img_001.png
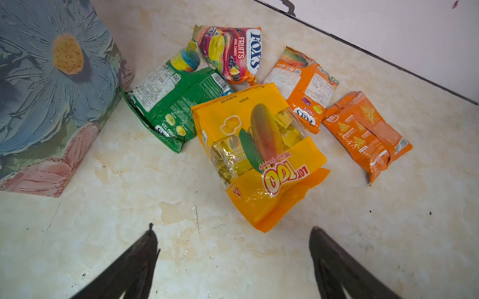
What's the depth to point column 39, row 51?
0.145 meters
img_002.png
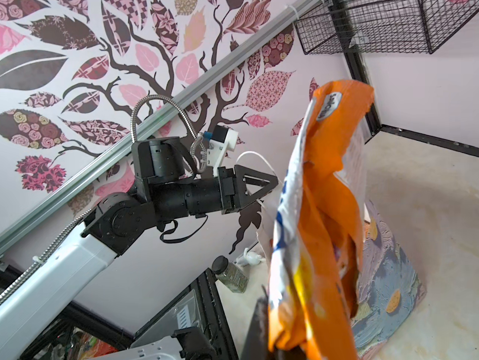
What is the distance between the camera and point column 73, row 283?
0.366 meters
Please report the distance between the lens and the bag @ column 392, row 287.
0.337 meters
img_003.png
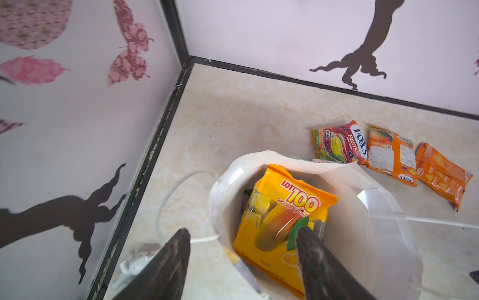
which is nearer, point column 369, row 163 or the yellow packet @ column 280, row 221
the yellow packet @ column 280, row 221
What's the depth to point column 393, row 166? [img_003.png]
0.466 meters
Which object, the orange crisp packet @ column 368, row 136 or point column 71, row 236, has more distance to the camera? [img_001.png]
the orange crisp packet @ column 368, row 136
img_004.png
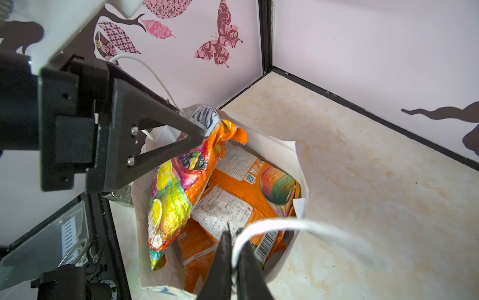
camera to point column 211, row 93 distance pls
0.632 meters
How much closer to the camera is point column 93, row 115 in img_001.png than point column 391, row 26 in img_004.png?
0.138 meters
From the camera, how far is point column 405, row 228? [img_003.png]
0.193 meters
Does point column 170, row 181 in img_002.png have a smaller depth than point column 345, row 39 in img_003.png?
yes
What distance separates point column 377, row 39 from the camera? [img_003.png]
0.482 meters
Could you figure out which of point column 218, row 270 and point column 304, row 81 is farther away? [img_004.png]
point column 304, row 81
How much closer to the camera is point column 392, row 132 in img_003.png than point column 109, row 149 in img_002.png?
0.113 meters
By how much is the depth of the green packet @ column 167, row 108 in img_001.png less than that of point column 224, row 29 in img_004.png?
0.276 meters
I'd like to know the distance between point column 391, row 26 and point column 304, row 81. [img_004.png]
0.261 meters
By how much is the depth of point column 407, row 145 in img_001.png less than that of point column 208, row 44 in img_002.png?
0.295 meters
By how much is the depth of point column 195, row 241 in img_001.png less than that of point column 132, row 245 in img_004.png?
0.178 meters
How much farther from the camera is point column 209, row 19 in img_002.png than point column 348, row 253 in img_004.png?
0.283 meters
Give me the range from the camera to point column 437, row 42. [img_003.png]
0.460 meters
